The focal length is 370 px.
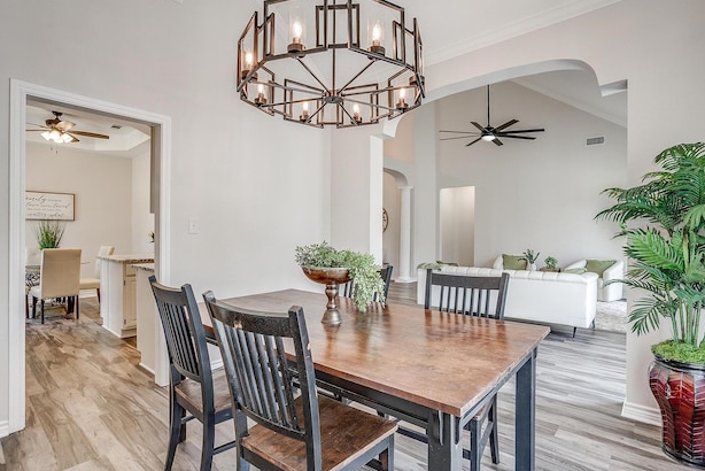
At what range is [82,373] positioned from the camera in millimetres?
3146

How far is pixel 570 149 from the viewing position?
7379 millimetres

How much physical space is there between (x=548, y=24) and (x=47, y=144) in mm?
7617

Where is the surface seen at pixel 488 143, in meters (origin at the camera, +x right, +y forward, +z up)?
(3.08, 8.43, 2.10)

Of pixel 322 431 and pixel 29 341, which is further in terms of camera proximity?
pixel 29 341

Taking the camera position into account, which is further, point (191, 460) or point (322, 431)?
point (191, 460)

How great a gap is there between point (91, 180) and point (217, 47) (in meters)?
5.26

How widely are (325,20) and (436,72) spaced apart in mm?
2245

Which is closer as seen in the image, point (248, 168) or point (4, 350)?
point (4, 350)

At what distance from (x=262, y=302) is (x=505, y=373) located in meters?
1.55

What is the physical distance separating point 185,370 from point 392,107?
189 cm

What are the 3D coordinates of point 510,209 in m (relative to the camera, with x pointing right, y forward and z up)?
(3.45, 8.14, 0.56)

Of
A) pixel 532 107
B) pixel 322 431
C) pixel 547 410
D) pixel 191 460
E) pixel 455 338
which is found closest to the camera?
pixel 322 431

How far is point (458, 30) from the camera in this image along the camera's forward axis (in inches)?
126

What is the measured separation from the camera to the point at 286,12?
3624 millimetres

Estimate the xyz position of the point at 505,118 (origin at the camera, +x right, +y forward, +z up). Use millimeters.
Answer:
(3349, 8143, 2549)

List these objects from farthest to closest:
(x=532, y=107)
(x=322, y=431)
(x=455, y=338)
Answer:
(x=532, y=107)
(x=455, y=338)
(x=322, y=431)

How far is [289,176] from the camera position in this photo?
3.96 m

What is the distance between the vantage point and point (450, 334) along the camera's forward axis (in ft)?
5.49

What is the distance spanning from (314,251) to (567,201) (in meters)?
7.11

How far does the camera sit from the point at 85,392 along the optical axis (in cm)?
279

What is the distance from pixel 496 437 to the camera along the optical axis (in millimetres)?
1964

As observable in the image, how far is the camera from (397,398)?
1172mm
